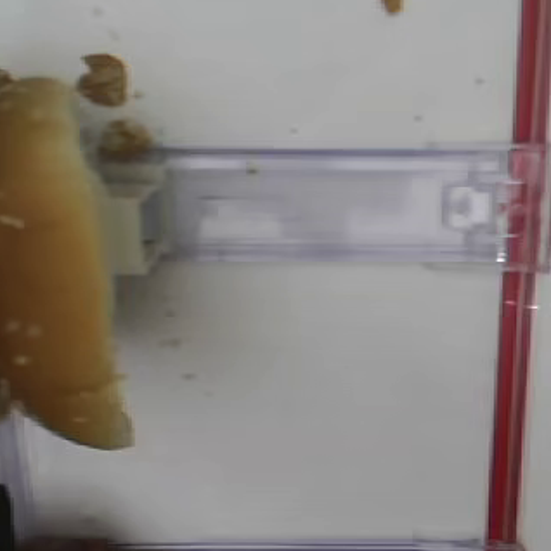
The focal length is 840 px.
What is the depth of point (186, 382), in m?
0.272
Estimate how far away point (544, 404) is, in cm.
27.6
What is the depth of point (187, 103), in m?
0.245
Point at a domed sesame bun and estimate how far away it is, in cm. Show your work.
Pixel: (33, 274)
Opposite edges: (11, 85), (54, 430)
Size in the image = sqrt((54 - 11)^2 + (430 - 85)^2) = 348 px
Physical size: about 7.4 cm
Distance from the camera = focal length * physical size / size in the image = 840 * 7.4 / 348 = 17.9 cm
